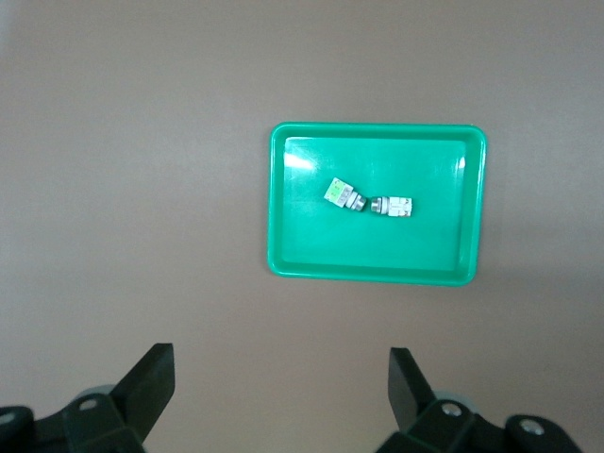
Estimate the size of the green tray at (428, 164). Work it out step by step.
Actual size ≈ 33.6 cm
Edges: (269, 198), (480, 206)
Size in pixels = √((480 - 269)² + (206 - 198)²) = 211 px
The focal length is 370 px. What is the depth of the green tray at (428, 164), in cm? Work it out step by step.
Depth = focal length · actual size / size in pixels = 370 · 33.6 / 211 = 58.9 cm
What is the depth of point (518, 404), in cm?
62.3
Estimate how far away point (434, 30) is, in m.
0.57
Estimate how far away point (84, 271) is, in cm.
67.4
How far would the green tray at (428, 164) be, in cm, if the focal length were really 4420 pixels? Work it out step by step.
Depth = focal length · actual size / size in pixels = 4420 · 33.6 / 211 = 703.8 cm
